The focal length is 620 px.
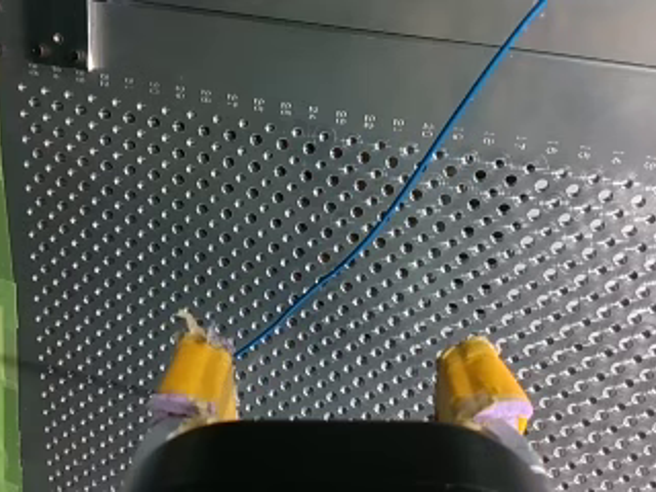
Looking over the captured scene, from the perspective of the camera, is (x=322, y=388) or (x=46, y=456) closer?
(x=322, y=388)

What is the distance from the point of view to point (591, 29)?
1.223ft

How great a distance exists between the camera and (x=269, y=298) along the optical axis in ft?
1.599

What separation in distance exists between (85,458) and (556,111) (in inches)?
20.37

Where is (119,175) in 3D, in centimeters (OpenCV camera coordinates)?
(-16.1, -5.5, 48.2)

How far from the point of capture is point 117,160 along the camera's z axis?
0.479m

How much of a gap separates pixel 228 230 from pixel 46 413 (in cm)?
28.0

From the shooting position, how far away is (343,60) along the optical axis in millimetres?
414

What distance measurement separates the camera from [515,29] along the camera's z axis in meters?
0.371

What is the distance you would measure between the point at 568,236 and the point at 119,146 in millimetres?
333

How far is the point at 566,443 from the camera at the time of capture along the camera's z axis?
46.6 centimetres

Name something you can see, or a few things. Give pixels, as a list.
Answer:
- blue cable (404, 193)

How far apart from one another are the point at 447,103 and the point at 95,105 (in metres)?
0.260

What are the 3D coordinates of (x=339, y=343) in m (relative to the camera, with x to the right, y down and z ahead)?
(0.009, 0.077, 0.485)

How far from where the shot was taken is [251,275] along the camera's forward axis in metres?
0.483

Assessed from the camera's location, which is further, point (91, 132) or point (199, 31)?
point (91, 132)

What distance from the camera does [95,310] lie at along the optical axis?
0.531 m

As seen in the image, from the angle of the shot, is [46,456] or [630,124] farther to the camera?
[46,456]
